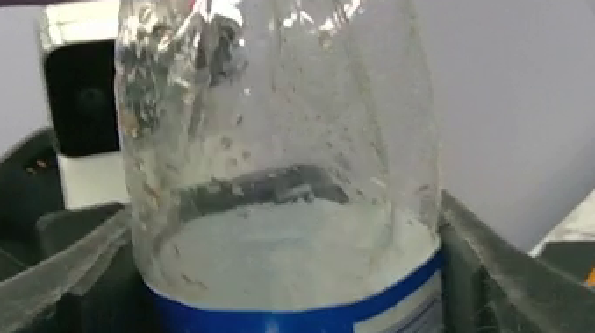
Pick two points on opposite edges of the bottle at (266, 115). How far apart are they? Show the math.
Actual span ≈ 5.0 cm
Edges: (119, 123), (431, 107)
Span in the image = √((431 - 119)² + (123 - 107)²) = 312 px
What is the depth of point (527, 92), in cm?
91.9
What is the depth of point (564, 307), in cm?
8.3
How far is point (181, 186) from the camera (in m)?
0.102
